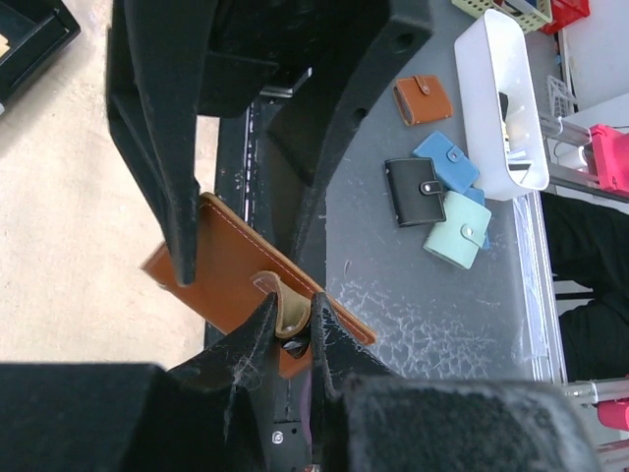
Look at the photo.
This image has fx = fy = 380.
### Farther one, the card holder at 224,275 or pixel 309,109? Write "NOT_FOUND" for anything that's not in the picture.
the card holder at 224,275

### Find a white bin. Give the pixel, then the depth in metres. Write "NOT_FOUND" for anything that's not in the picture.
496,98, 0.626 meters

